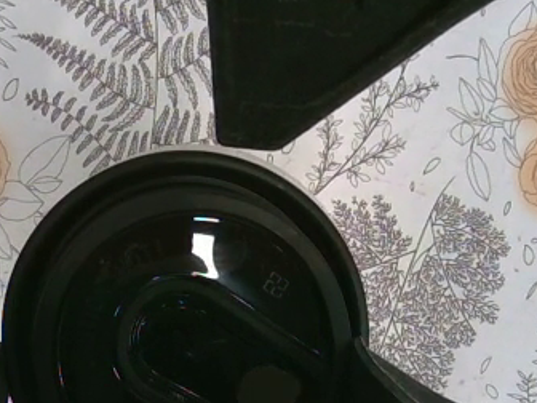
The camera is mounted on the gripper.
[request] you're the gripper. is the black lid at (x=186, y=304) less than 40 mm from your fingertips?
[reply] yes
